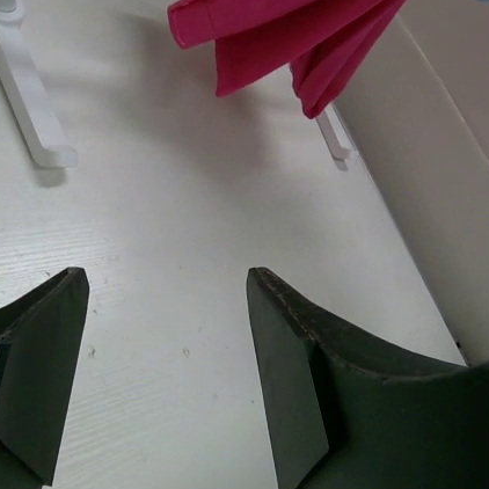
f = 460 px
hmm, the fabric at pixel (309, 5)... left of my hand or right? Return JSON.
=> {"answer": "right"}
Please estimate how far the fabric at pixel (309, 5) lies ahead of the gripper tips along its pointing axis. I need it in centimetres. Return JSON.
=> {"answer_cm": 33.5}
